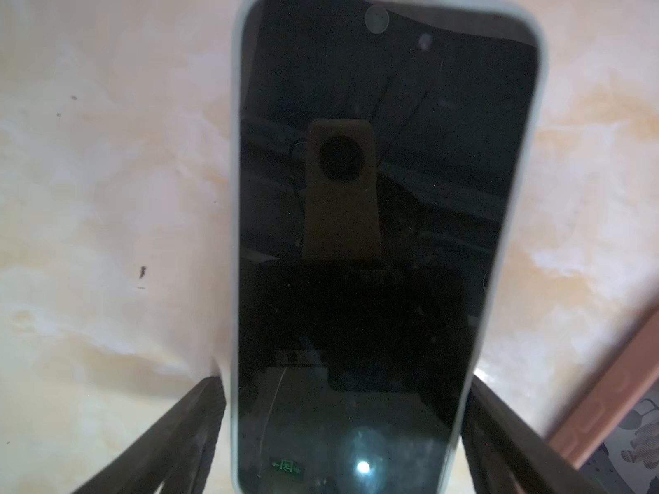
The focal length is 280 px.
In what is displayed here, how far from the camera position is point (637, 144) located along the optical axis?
76 millimetres

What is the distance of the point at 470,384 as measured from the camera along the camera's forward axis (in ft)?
0.279

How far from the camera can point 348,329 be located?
8.4 centimetres

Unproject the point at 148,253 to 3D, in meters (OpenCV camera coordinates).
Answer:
(-0.057, 0.002, 0.089)

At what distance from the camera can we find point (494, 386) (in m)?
0.099

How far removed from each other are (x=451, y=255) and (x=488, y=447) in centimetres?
4.9

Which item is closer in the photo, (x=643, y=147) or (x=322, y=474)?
(x=643, y=147)

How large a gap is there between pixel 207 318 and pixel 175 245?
2.5 cm

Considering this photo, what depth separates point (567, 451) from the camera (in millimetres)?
95

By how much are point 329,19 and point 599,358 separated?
131 mm

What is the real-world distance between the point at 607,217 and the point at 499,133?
4.9 cm

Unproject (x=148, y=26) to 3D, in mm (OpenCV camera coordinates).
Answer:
(-48, -54, 72)

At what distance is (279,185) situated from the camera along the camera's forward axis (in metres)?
0.073

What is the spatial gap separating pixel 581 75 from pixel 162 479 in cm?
14.3

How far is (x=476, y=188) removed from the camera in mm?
71

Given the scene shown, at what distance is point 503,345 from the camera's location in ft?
0.309

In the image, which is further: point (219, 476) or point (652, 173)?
point (219, 476)

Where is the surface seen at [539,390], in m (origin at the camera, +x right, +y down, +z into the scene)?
(0.075, 0.048, 0.098)

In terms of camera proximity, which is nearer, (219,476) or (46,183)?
(46,183)

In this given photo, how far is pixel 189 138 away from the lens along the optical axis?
3.11 inches

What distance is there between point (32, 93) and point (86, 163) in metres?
0.021
